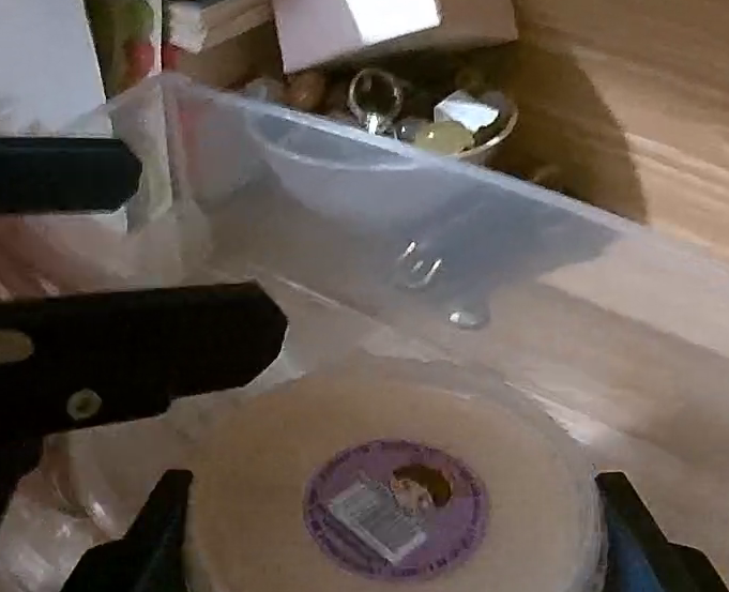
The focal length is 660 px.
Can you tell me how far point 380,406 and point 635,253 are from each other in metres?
0.088

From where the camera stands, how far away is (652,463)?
0.635ft

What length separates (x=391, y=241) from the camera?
22.7 cm

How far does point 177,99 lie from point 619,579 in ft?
0.685

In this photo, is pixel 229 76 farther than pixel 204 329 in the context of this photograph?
Yes

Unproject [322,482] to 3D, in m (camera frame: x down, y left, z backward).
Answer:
(0.031, 0.007, -0.106)

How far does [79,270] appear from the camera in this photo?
0.576ft

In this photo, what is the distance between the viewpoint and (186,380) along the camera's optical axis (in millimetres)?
98

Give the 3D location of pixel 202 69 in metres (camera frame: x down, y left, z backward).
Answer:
(-0.087, 0.062, -0.238)

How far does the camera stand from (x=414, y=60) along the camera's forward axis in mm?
248

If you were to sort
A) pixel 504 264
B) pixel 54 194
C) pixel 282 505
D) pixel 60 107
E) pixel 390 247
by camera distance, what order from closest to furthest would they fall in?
pixel 282 505 < pixel 54 194 < pixel 504 264 < pixel 390 247 < pixel 60 107

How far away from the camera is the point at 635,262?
0.167 metres

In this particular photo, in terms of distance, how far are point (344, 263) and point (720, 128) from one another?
0.540 feet

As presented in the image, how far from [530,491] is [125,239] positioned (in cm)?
18.2

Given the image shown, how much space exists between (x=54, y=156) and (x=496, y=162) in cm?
17.1

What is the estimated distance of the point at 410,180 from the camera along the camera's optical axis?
19.5cm

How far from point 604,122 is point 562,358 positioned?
0.119 m

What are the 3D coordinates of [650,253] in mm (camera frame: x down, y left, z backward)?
(-12, -75, -162)

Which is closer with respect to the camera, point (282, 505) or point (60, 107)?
point (282, 505)

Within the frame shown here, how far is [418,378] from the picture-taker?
12.4 centimetres

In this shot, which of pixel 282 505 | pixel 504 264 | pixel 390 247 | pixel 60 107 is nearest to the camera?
pixel 282 505

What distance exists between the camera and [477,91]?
24.9 cm

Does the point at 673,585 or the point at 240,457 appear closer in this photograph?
the point at 673,585
